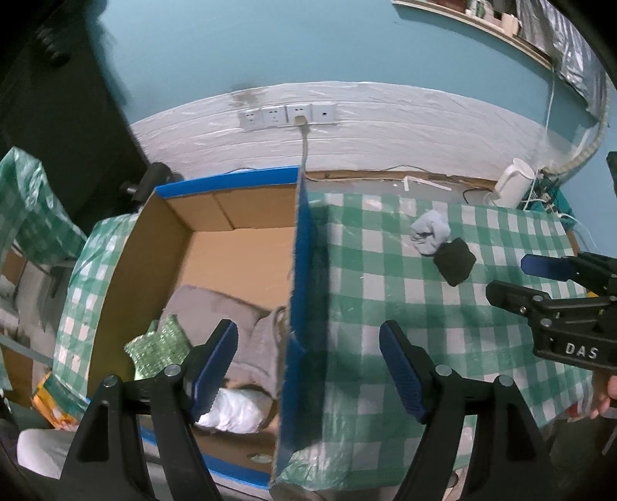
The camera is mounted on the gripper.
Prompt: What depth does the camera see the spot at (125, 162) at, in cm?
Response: ~70.0 cm

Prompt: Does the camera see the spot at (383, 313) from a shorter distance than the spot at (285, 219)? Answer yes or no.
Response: yes

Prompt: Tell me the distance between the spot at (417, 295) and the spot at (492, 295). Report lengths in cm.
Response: ~17.2 cm

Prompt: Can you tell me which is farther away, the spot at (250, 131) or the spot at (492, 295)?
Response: the spot at (250, 131)

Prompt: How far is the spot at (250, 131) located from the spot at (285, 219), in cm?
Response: ~63.0 cm

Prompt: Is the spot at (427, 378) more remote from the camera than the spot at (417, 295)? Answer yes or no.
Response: no

